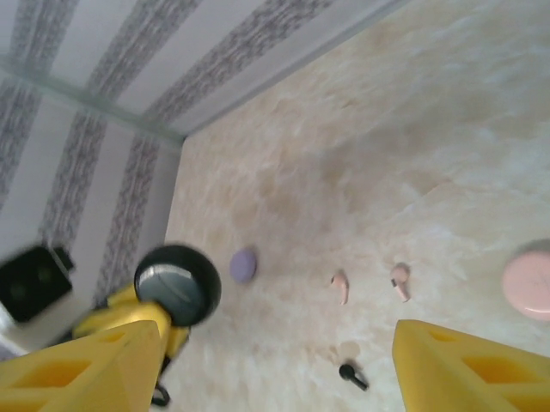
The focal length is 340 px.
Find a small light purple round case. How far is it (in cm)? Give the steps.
Location: (242, 265)
Opposite edges: (244, 247), (244, 283)
Apparent span = 283 - 247 = 36 px
Real span ≈ 5.4 cm
Distance = focal length * real span / apparent span = 340 * 5.4 / 36 = 51.0 cm
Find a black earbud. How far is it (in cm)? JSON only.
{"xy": [352, 376], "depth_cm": 33.5}
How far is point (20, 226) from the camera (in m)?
0.66
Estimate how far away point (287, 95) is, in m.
0.57
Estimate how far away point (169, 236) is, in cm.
76.3
